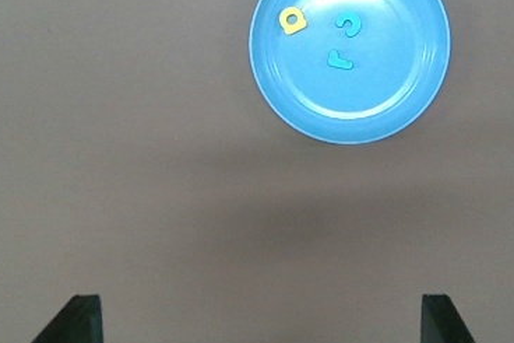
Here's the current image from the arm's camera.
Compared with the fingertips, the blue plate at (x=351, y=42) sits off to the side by six centimetres to the right.
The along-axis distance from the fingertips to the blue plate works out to forty centimetres.
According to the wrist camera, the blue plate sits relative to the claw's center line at nine centimetres up.
